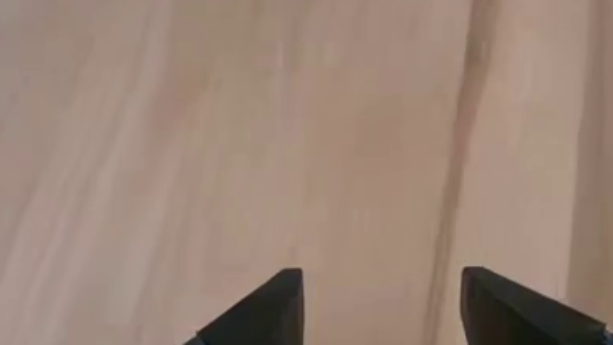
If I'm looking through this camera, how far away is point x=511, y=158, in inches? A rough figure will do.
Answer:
7 in
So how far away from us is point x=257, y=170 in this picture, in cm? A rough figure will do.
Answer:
19 cm
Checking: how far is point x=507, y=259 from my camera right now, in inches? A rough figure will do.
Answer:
7 in
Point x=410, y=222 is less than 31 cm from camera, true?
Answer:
yes
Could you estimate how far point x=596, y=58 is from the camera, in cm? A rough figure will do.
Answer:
21 cm
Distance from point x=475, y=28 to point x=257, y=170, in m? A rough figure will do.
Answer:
0.11 m
